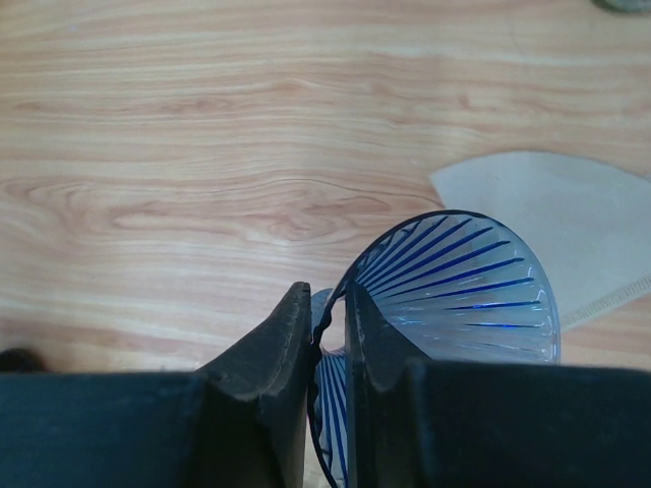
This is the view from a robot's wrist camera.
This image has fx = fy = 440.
**Depth estimate for the spot at (187, 324), please. [mm] Tell me briefly.**
Estimated at 316 millimetres.

**Distance from the spot at (491, 72) to the spot at (356, 339)? [mm] Tell me briefly.**
The distance is about 222 millimetres.

**Check which of the spot at (356, 339) and the spot at (648, 93) is farther from the camera. Tell me briefly.**
The spot at (648, 93) is further away.

**distance the spot at (569, 151) and the spot at (59, 184)
[mm] Tell me briefly.**
358 millimetres or so.

**Tell me which of the spot at (59, 184) and the spot at (311, 252) is more distant from the lens. Tell me briefly.**
The more distant is the spot at (59, 184).

**Depth of the spot at (491, 72) from the viewer? [mm] Tell me briefly.**
Somewhere near 256 millimetres.

